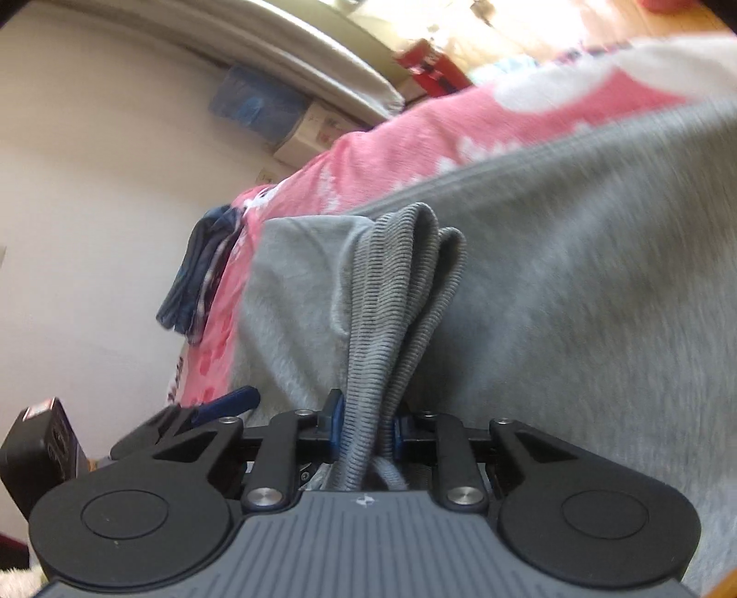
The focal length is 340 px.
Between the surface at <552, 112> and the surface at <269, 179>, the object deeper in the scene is the surface at <269, 179>.
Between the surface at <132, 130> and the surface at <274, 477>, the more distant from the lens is the surface at <132, 130>.
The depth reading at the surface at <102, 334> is 1.13 metres.
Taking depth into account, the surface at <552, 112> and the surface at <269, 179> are 1.53 metres apart.
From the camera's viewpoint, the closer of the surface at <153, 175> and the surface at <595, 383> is the surface at <595, 383>.
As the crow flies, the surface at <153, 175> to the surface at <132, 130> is 0.25 metres.
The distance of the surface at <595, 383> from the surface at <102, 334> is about 1.57 metres.
